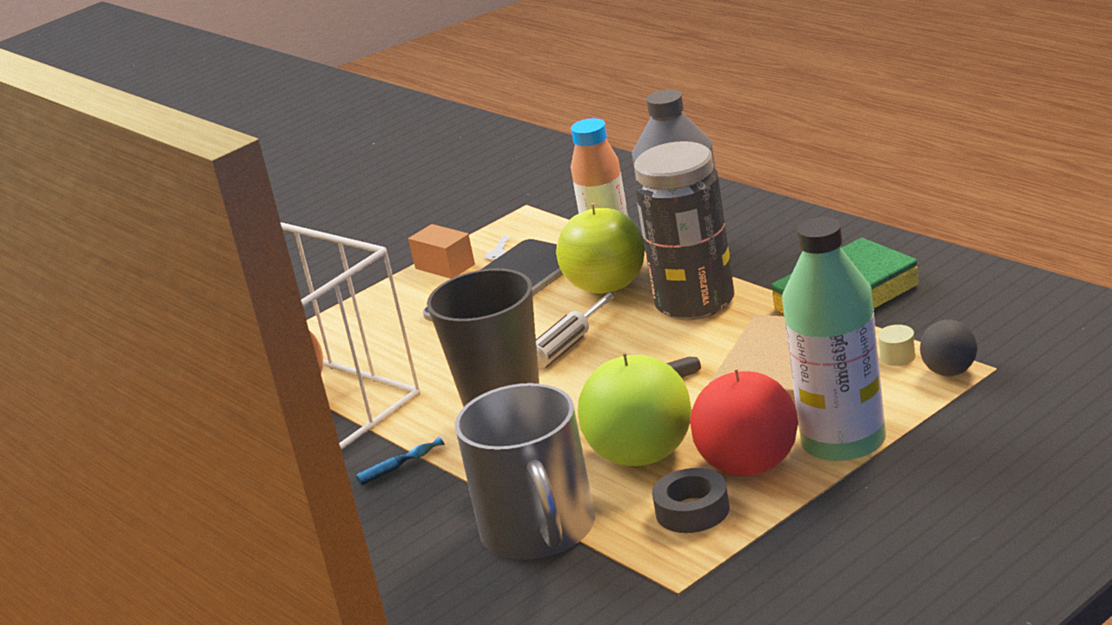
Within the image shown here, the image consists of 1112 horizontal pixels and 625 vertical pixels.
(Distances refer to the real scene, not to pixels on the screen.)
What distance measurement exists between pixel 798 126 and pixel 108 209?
9.332ft

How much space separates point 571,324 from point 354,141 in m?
0.577

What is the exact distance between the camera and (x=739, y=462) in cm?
133.6

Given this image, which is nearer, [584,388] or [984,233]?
[584,388]

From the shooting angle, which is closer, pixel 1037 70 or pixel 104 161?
pixel 104 161

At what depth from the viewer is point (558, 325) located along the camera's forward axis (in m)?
1.567

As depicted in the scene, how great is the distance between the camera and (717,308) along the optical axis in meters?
1.576

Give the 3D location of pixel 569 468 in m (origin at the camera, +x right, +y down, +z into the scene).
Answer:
(0.009, 0.107, 1.306)

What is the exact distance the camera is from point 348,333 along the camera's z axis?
1474 mm

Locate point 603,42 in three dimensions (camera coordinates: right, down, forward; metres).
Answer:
(0.102, -0.579, 4.071)

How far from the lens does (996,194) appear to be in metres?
3.137

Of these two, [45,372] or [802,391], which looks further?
[802,391]

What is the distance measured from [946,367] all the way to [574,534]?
315 millimetres

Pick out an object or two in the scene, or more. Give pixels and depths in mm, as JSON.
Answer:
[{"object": "mug", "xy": [526, 478], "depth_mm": 1291}, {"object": "cylinder", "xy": [896, 345], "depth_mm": 1455}]

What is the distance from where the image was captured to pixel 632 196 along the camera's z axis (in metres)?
1.818

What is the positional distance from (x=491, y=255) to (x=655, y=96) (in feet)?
0.791

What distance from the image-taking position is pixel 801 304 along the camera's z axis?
1.315 meters

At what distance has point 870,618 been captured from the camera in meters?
1.206
